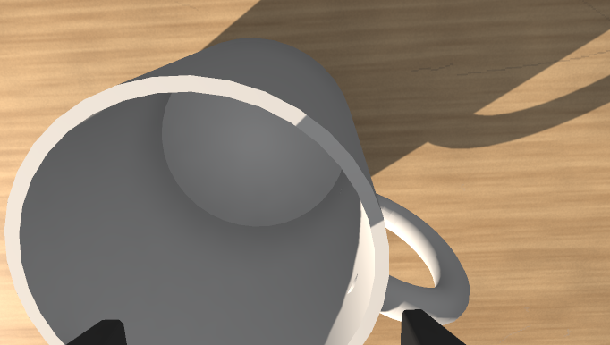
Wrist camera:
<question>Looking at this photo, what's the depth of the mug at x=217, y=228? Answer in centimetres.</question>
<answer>around 20.2 cm</answer>
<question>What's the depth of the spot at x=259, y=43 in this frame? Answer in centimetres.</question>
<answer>around 17.1 cm</answer>
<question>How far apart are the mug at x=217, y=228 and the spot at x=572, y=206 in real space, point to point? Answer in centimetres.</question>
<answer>around 15.0 cm</answer>
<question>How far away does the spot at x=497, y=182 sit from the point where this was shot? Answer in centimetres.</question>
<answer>around 20.7 cm</answer>
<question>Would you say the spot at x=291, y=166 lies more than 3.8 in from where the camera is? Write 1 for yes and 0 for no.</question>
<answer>1</answer>
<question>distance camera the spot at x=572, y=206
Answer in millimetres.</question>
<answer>around 210 mm</answer>
